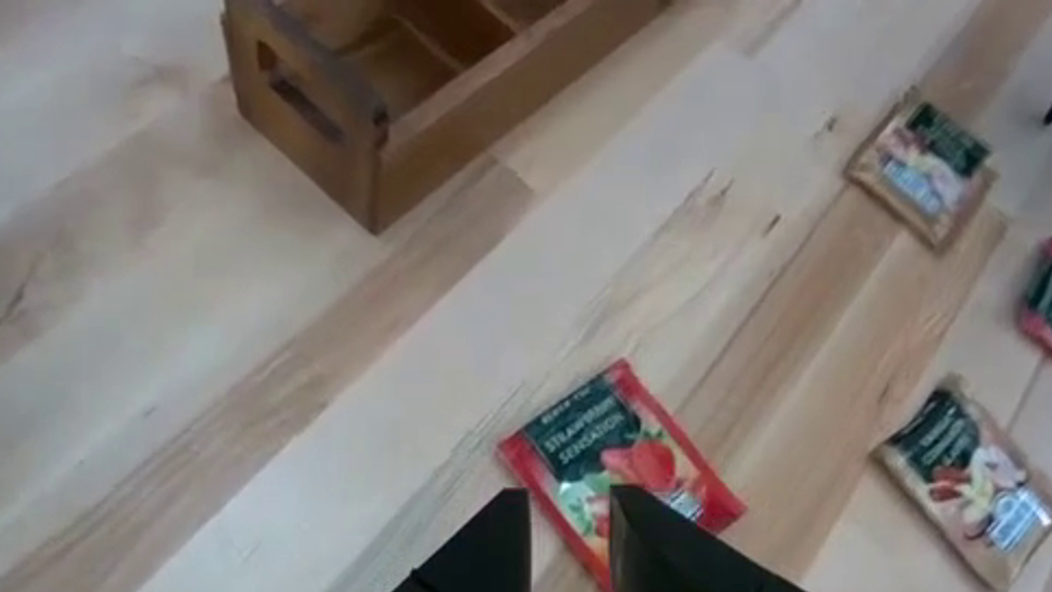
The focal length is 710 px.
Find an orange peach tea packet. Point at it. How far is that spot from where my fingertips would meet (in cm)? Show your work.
Where the fingertips would meet: pixel (575, 522), depth ≈ 11.0 cm
Orange peach tea packet: pixel (952, 458), depth ≈ 29.6 cm
Forward = object depth − fingertip depth = 29.6 − 11.0 = 18.6 cm
Right of the fingertips ≈ 17.7 cm
Down from the fingertips ≈ 0.6 cm
Straight-line distance = √(forward² + right² + down²) = √(18.6² + 17.7² + 0.6²) = 25.7 cm
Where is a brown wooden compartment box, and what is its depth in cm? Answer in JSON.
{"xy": [377, 53], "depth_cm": 29.8}
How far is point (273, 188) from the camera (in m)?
0.276
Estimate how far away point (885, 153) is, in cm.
35.0
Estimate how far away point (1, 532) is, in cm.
21.7
